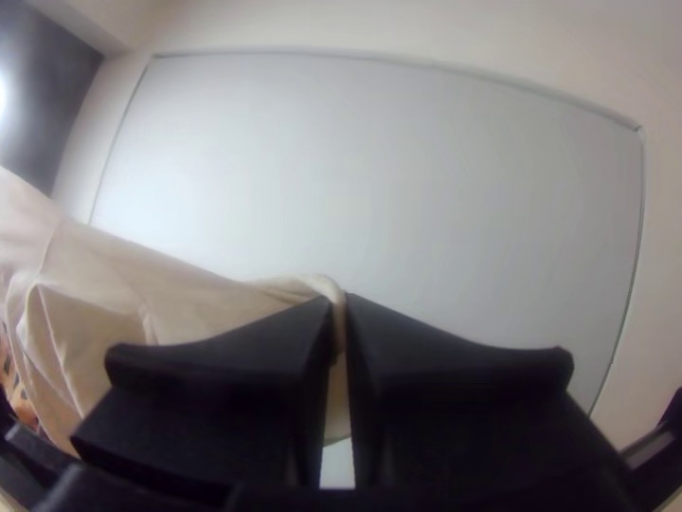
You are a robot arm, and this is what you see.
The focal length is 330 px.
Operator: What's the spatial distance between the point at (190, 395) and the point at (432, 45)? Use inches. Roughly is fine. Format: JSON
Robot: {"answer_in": 28}
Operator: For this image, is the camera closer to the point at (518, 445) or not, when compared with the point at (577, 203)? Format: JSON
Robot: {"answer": true}
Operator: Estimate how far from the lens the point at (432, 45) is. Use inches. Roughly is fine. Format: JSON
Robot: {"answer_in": 21}
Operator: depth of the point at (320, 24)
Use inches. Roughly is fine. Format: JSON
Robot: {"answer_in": 23}
